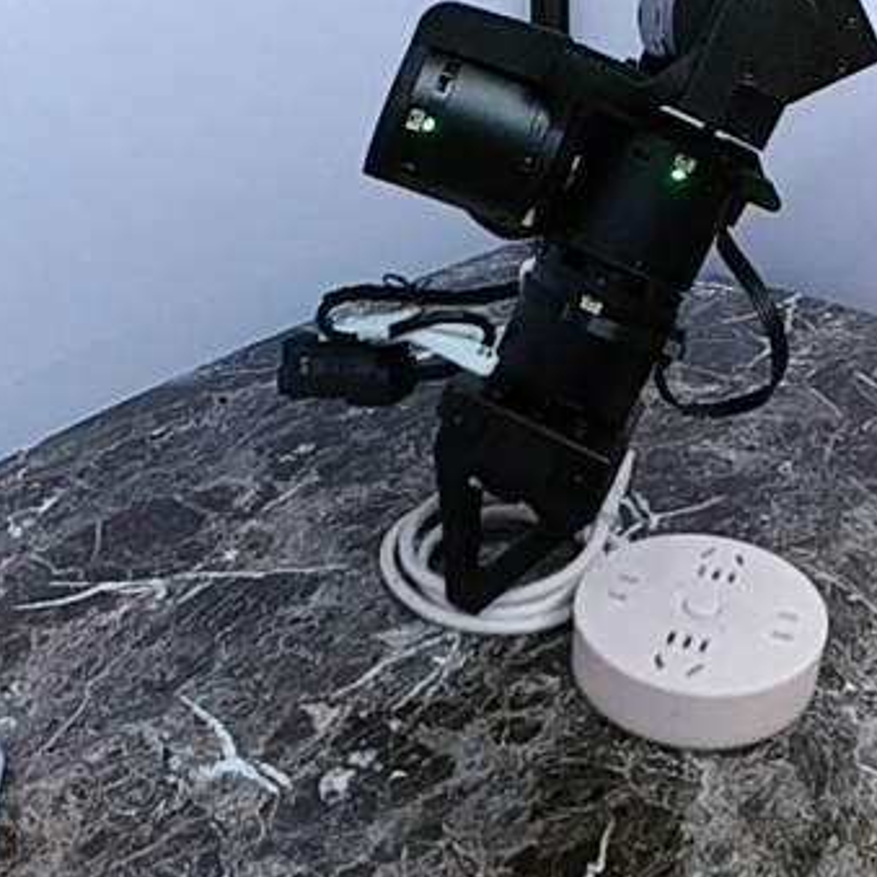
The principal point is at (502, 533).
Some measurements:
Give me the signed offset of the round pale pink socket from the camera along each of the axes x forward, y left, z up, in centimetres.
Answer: [31.4, -7.0, -3.8]
